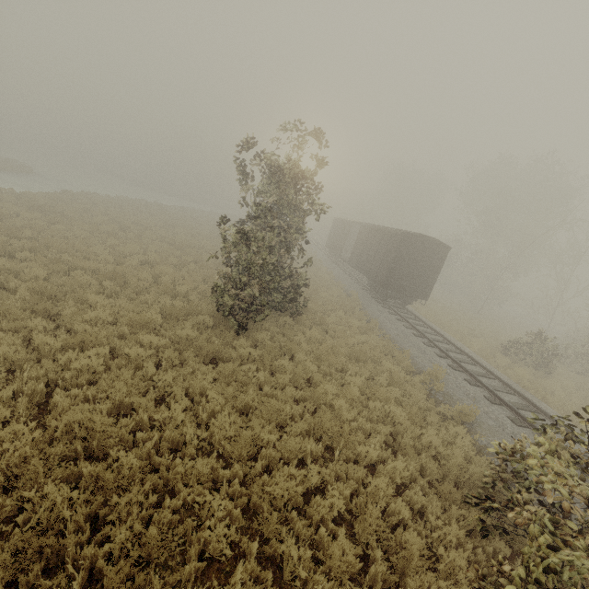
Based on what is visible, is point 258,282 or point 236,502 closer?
point 236,502

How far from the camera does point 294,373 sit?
8.61 meters

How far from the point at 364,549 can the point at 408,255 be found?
1617cm

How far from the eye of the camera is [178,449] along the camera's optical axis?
554cm

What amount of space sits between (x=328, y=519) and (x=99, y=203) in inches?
1140

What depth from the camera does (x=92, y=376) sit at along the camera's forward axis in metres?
6.39

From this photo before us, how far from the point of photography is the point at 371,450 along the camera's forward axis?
6.34 meters

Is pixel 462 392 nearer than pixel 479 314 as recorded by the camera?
Yes

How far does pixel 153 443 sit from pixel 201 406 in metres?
1.18

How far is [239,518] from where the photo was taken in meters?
4.53

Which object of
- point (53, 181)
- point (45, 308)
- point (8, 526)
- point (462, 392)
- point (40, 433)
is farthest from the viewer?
point (53, 181)

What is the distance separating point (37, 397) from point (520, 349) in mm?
20908

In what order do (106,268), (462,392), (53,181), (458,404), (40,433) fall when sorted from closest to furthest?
(40,433), (458,404), (462,392), (106,268), (53,181)

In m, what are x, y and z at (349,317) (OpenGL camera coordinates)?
(2.83, -1.21, -15.22)

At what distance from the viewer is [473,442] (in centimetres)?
808

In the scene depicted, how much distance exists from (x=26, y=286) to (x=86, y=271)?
2.59 metres

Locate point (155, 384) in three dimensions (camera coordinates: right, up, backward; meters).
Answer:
(-3.19, -2.06, -6.75)

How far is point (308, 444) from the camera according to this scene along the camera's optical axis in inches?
248

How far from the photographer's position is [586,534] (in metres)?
4.24

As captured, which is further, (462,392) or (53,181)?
(53,181)

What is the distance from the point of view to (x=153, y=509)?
4.45m

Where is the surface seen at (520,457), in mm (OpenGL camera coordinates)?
(3662, -2648, -4773)
